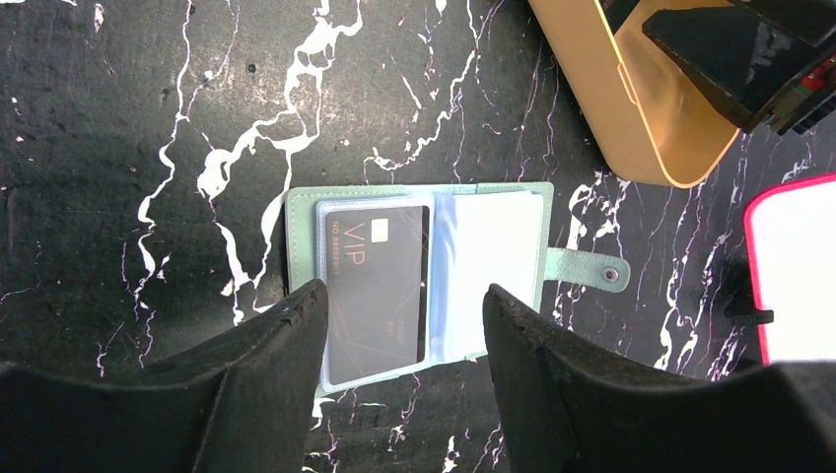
The black VIP credit card @ column 376, row 236 left of the gripper? Yes.
how much distance between gripper fingers and the wallet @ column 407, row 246
Report lengths in centimetres. No need to be exact. Leave out the unit. 6
How far does the TCP still need to travel forward to reach the level of the black VIP credit card @ column 376, row 236? Report lengths in centimetres. No need to be exact. Leave out the unit. 5
